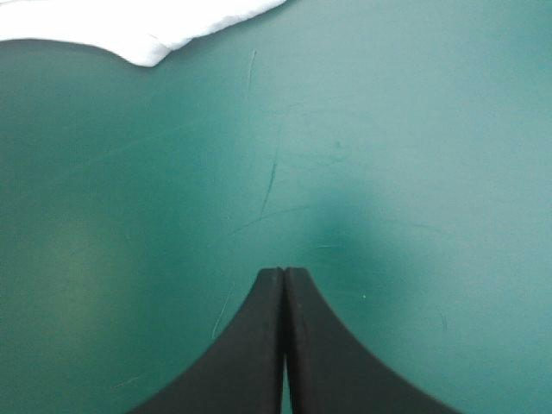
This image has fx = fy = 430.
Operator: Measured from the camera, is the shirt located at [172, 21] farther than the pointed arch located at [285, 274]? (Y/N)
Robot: Y
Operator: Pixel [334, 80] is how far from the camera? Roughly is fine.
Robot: Pixel [334, 80] sits about 223 mm away.
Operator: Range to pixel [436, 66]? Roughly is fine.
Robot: 216 mm, roughly.
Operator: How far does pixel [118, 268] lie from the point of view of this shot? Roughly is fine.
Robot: About 232 mm.
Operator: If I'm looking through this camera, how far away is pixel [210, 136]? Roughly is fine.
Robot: Roughly 230 mm from the viewpoint.
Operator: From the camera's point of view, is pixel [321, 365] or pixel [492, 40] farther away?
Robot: Pixel [492, 40] is farther.
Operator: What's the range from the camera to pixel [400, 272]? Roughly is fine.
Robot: Looks like 213 mm.
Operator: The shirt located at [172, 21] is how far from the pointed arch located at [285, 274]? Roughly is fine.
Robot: That's roughly 165 mm.
